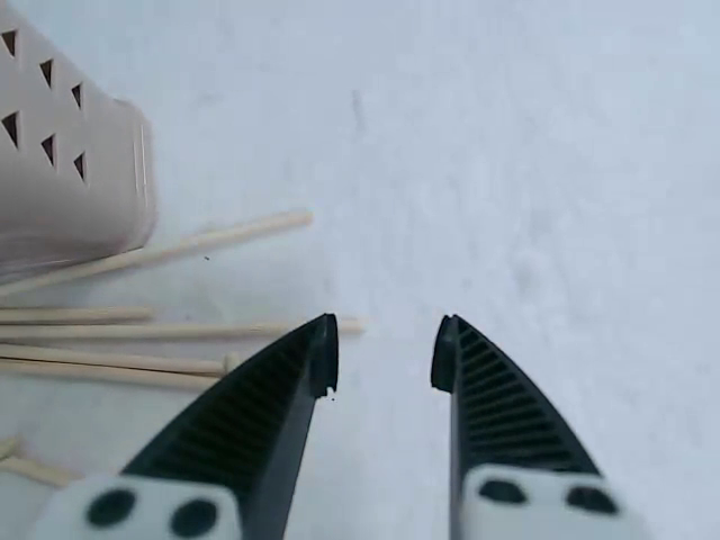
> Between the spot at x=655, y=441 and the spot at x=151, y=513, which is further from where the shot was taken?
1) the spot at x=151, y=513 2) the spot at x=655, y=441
2)
